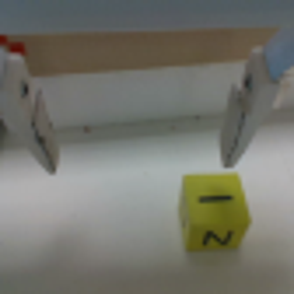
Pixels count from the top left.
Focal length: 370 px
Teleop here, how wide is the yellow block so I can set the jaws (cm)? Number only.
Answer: 3.6
